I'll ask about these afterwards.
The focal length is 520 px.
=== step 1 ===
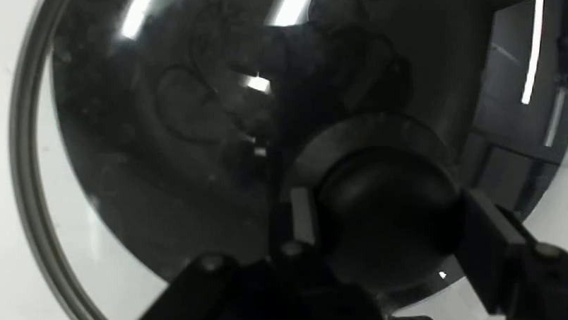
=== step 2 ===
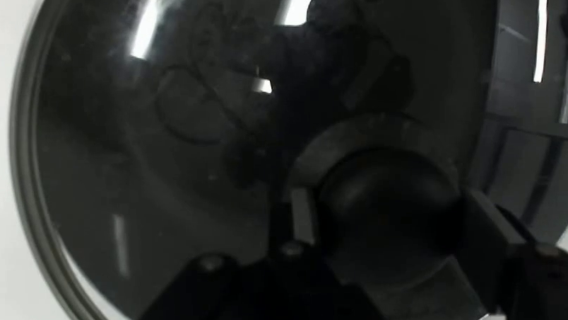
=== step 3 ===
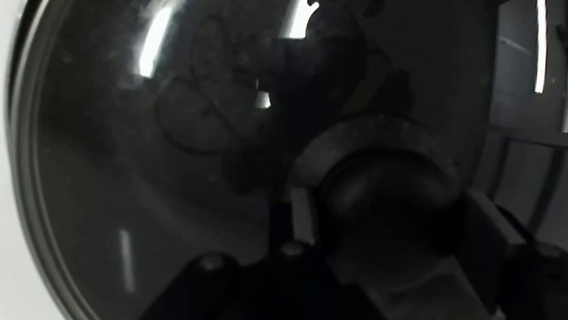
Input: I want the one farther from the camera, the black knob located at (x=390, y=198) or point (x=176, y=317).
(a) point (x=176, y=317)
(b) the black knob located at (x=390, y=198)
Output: b
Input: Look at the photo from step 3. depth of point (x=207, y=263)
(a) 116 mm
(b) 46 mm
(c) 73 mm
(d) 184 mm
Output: a
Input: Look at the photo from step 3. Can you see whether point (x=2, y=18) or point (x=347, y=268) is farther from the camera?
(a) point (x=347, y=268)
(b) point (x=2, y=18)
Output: b
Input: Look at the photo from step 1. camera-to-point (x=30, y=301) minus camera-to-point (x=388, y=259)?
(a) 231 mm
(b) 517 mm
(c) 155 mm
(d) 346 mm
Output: a
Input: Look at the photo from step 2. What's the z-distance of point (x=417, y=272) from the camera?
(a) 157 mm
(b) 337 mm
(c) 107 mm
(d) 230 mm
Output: a
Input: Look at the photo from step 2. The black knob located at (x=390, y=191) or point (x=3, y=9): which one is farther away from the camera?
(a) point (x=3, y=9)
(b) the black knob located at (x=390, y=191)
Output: a
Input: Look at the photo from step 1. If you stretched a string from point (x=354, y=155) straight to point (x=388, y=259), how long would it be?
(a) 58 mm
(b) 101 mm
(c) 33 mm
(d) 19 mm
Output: c
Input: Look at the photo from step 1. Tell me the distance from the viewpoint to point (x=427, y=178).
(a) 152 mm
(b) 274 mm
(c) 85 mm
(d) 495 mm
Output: a
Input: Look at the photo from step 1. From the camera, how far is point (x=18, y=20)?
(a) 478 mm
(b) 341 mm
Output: b
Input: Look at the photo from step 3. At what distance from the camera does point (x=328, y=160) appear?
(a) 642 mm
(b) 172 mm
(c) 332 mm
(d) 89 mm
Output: b
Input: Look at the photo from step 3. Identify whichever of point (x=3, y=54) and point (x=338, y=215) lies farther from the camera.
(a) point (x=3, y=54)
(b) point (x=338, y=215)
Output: a
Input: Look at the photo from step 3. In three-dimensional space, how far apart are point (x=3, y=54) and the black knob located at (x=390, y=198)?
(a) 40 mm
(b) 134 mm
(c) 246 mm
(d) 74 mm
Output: c
